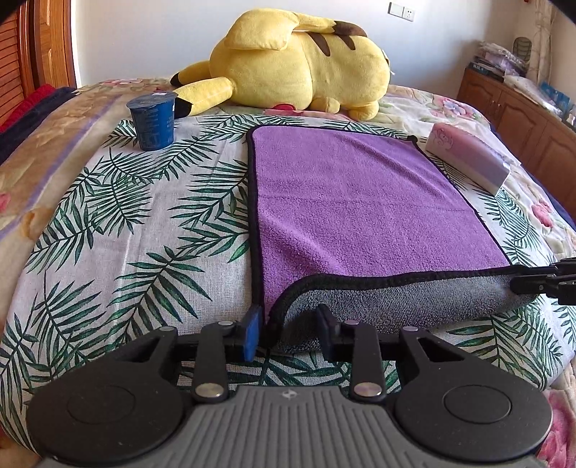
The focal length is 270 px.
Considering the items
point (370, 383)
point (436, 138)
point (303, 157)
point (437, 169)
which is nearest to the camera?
point (370, 383)

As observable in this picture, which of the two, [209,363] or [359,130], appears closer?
[209,363]

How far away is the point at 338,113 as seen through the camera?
1.655ft

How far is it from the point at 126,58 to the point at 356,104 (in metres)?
1.368

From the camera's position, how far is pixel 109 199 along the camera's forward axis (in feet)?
0.709

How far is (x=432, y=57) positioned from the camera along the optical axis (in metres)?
1.147

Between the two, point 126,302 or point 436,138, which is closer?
point 126,302

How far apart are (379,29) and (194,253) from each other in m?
1.588

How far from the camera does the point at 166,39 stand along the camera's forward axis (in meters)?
0.963

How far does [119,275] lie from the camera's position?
0.539ft

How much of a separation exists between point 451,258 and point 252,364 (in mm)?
193

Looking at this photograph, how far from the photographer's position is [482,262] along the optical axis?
21.9cm

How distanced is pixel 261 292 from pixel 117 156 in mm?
263

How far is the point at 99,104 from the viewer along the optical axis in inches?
15.51

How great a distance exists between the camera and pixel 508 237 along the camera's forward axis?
267 millimetres

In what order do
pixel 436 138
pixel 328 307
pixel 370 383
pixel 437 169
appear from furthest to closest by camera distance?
pixel 436 138 > pixel 437 169 > pixel 328 307 > pixel 370 383

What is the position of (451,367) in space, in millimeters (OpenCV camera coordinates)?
(47, 34, 63)

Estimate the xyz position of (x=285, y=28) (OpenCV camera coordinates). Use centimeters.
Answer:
(-1.0, -39.6, 35.7)

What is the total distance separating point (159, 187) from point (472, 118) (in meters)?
0.974

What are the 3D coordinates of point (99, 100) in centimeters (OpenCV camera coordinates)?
(-41.9, -32.5, 40.3)

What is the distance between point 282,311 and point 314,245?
0.075 meters

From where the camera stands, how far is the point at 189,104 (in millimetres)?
354

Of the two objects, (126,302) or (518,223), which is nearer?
(126,302)
